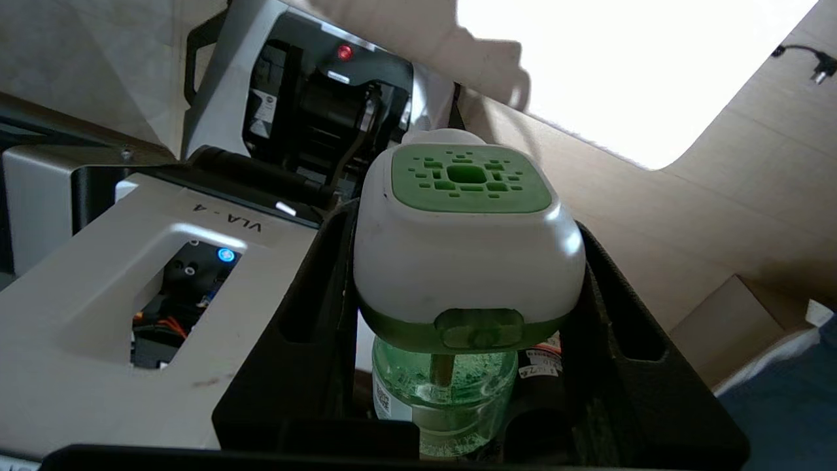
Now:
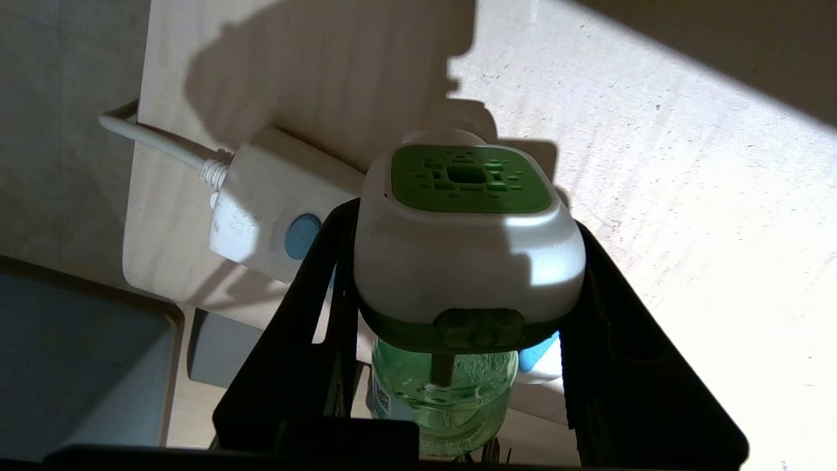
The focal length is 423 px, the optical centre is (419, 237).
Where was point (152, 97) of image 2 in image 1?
out of view
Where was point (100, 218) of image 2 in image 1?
[85, 51]
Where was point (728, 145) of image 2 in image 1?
out of view
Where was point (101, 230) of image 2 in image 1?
[88, 65]
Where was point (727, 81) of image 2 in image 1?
out of view
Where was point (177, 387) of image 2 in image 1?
hidden
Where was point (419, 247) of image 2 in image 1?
moved
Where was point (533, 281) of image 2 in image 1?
moved
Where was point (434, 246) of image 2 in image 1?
moved
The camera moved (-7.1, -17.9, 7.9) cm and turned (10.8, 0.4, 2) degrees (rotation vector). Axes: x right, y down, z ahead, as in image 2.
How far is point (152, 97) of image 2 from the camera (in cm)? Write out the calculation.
In image 1: out of view, so can't triangulate
Depth ~ 19.0 cm
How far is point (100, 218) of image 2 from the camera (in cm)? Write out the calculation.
In image 1: (85, 51)
Lens distortion: small
With the camera's turn undone = (85, 51) rotated by (-10.8, -0.4, -2) degrees = (95, 150)
Disparity in y = 150 - 218 = -68 px
Pixels from centre = 150 - 237 = -87 px
Depth = (focal length * move down - pixels from centre * move ahead) / disparity = (423 * (-17.9) - (-87) * 7.9) / (-68) = (-7571.7 - (-687.3)) / (-68) = -6884.4 / (-68) = 101.2 cm
